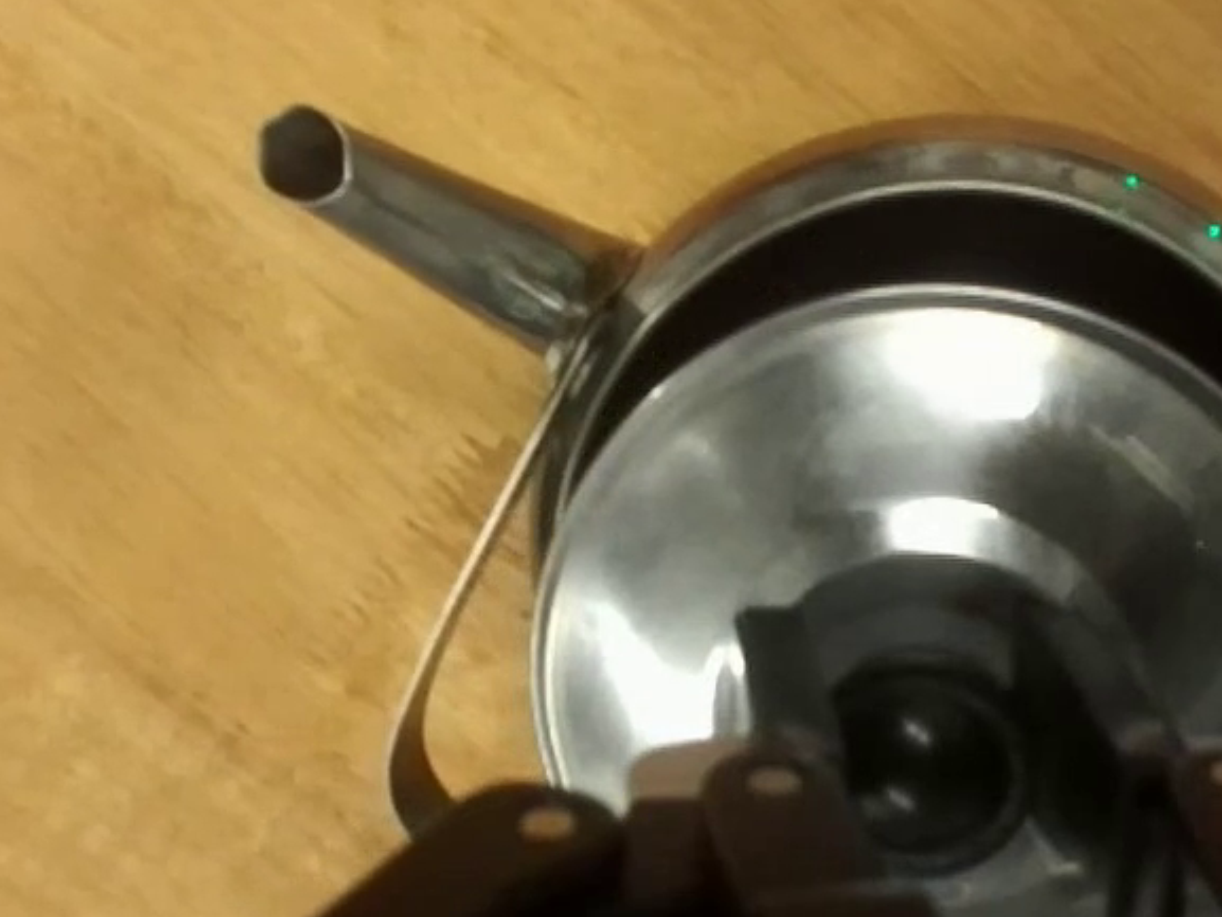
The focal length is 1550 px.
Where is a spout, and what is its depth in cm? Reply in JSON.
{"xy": [507, 259], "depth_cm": 20.7}
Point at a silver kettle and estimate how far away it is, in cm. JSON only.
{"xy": [949, 477], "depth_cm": 17.6}
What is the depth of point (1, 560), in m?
0.299
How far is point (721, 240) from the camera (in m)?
0.199
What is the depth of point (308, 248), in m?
0.274
